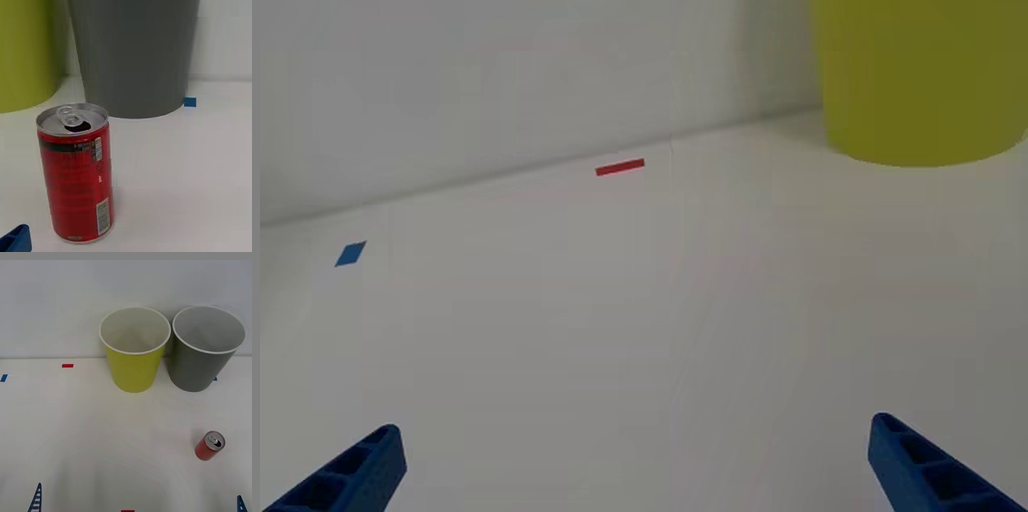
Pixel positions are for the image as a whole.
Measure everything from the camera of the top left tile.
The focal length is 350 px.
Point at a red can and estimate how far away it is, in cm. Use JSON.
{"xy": [75, 172], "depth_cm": 24.7}
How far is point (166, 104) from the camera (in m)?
0.50
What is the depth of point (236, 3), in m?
0.58
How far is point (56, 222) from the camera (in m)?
0.28
